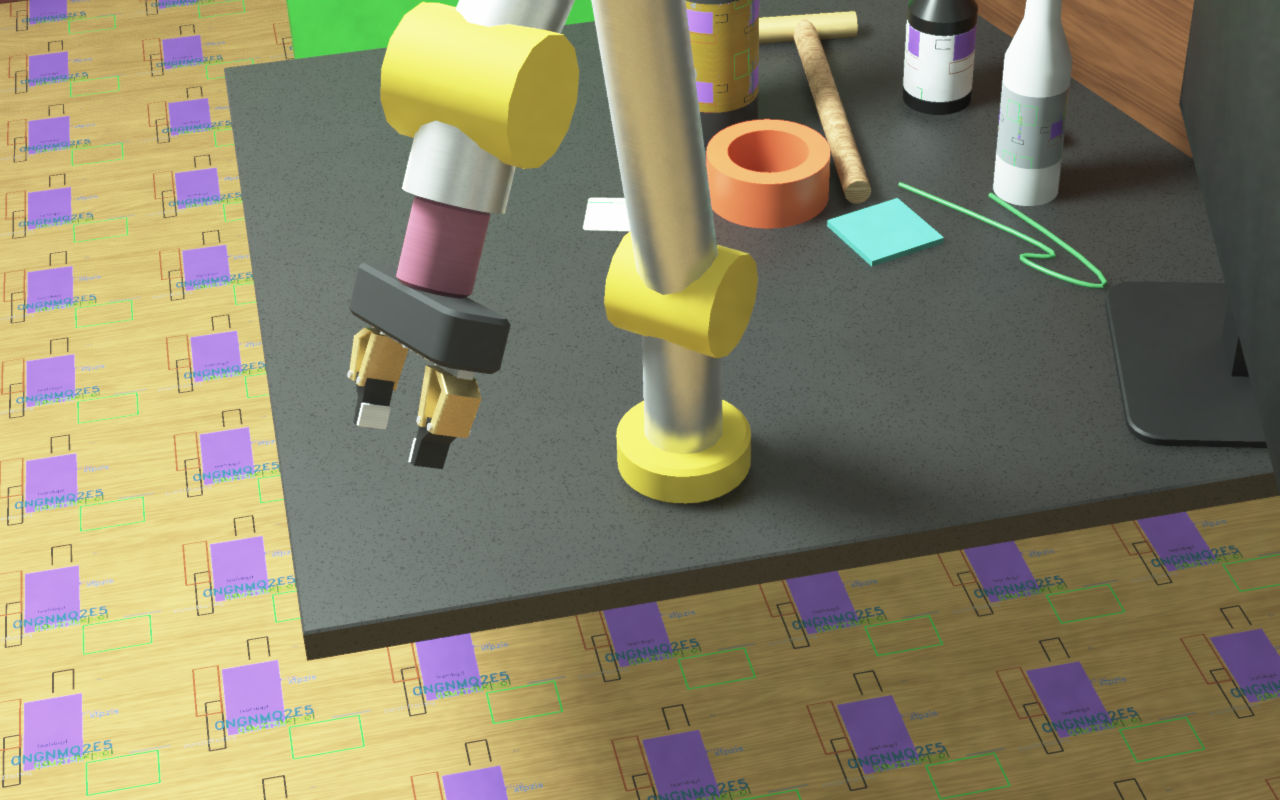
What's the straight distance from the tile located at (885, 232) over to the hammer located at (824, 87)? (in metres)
0.24
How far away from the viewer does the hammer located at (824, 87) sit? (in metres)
2.14
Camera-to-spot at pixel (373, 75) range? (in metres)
2.23
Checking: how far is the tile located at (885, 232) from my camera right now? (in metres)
1.96
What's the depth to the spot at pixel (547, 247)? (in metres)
1.97
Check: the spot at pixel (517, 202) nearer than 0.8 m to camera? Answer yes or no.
no
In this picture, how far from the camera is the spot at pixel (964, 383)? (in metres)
1.79
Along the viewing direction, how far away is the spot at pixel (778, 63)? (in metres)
2.23
